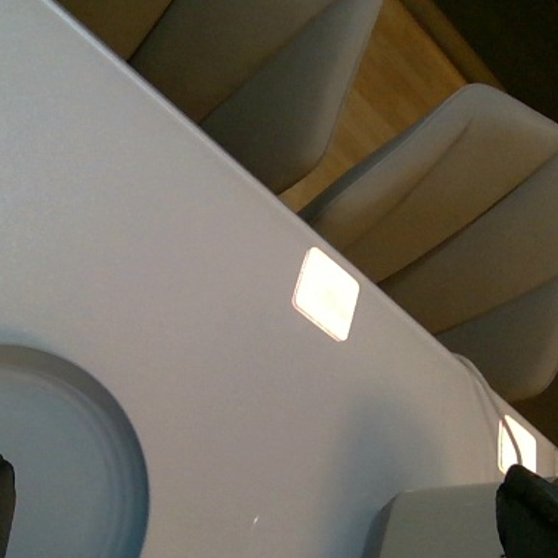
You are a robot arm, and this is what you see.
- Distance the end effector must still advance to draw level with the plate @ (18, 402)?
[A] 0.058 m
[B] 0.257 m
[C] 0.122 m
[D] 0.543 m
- B
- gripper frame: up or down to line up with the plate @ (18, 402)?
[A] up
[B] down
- B
